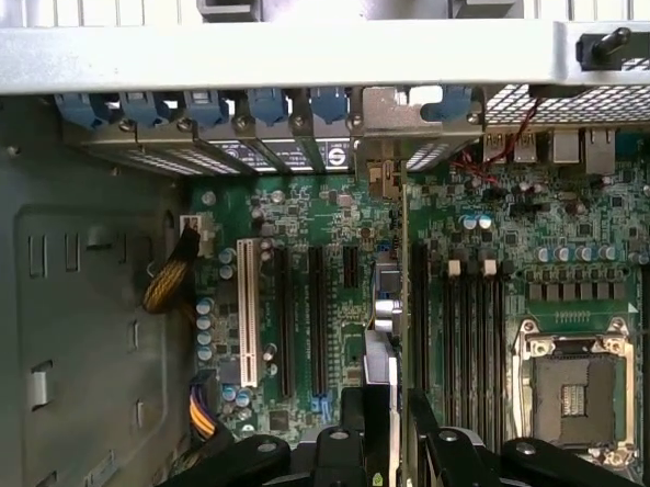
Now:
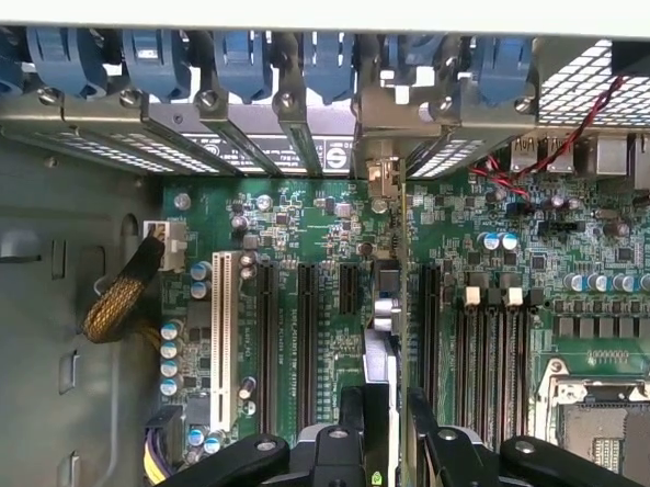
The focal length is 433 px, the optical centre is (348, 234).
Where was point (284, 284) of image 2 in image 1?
[297, 265]
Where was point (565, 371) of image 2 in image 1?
[536, 329]
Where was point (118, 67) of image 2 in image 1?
[175, 102]
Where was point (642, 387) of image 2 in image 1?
[601, 340]
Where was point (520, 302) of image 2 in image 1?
[494, 272]
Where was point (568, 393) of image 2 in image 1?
[538, 347]
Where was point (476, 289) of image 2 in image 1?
[457, 262]
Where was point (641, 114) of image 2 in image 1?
[583, 113]
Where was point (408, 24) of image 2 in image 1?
[380, 78]
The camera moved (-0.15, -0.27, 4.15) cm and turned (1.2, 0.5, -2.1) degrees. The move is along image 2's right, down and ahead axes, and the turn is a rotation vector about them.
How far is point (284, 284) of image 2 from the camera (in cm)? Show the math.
Match in image 1: (297, 265)
Lens distortion: small
Without the rotation = (297, 265) rotated by (-1.2, -0.5, 2.1) degrees = (292, 272)
Disparity in y = 272 - 284 = -12 px
Pixels from centre = 272 - 234 = 38 px
Depth = (focal length * move down - pixels from centre * move ahead) / disparity = (433 * (-0.27) - 38 * 4.15) / (-12) = (-116.91 - 157.7) / (-12) = -274.61 / (-12) = 22.9 cm
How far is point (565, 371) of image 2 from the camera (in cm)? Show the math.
Match in image 1: (536, 329)
Lens distortion: small
Without the rotation = (536, 329) rotated by (-1.2, -0.5, 2.1) degrees = (529, 345)
Disparity in x = 529 - 565 = -36 px
Pixels from centre = 529 - 348 = 181 px
Depth = (focal length * move right - pixels from centre * move ahead) / disparity = (433 * (-0.15) - 181 * 4.15) / (-36) = (-64.95 - 751.15) / (-36) = -816.1 / (-36) = 22.7 cm
